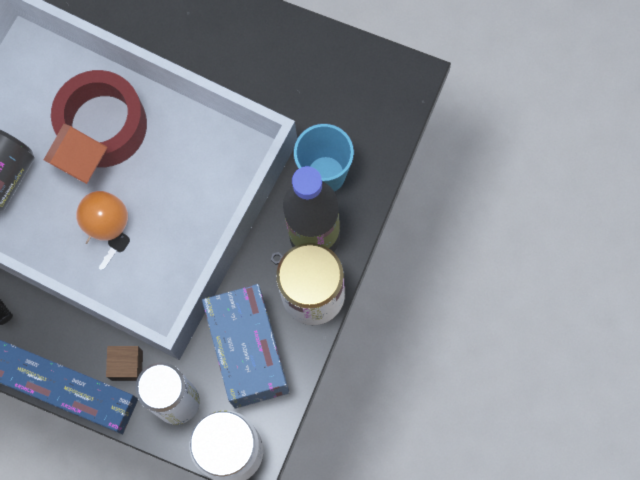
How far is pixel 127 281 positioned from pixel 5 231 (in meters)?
0.162

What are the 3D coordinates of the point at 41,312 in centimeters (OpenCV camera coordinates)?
(-32.9, 8.6, 153.5)

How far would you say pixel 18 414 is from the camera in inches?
83.88

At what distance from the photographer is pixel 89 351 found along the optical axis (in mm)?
1522

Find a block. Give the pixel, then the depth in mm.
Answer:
[124, 363], 1481 mm

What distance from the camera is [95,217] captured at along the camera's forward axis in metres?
1.497

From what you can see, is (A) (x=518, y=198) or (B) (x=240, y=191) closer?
(B) (x=240, y=191)

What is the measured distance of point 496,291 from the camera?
215.5 cm

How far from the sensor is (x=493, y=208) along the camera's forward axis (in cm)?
219.0

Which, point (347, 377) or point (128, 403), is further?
point (347, 377)

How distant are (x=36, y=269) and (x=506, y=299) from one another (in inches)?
34.99

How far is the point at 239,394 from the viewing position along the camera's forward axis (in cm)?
143.0

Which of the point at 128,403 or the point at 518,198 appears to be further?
the point at 518,198

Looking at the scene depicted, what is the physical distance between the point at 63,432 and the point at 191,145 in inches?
29.19

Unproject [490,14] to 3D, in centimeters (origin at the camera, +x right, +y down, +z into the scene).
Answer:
(29.9, -39.5, 227.6)

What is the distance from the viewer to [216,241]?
5.073 ft

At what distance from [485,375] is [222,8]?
2.674 feet

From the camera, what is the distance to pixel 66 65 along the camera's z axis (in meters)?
1.607
